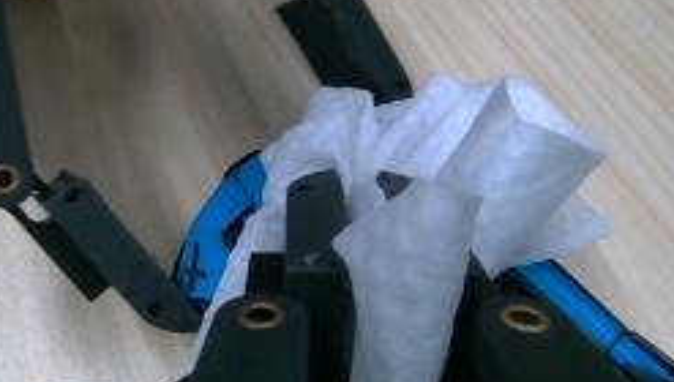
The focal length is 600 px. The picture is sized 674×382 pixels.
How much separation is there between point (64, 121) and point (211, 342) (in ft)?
0.413

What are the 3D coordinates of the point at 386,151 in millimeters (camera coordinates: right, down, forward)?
(7, -6, 91)

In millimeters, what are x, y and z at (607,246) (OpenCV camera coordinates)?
(69, 14, 158)

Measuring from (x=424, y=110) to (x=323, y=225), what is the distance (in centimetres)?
2.7

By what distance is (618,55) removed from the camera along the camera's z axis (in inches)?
7.53

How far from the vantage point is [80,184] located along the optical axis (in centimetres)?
10.9

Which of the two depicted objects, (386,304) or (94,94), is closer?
(386,304)

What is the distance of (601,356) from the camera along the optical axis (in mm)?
66

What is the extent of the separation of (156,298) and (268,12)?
11.0cm

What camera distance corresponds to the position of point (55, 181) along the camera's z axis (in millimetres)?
110

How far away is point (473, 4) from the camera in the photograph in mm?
199

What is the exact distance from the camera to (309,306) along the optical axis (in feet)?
0.251

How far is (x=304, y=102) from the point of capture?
17.5 centimetres

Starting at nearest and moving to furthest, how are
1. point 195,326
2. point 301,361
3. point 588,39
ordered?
point 301,361
point 195,326
point 588,39

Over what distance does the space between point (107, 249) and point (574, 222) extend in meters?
0.087

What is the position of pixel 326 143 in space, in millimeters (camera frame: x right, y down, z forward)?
(-2, -8, 93)

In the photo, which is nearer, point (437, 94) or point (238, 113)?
point (437, 94)

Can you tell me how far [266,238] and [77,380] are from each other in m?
0.070

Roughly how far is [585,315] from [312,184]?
50mm

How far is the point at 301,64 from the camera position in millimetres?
182

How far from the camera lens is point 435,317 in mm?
73

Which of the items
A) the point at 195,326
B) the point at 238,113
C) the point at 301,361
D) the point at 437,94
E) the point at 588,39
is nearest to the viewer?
the point at 301,361

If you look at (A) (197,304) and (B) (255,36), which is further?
(B) (255,36)
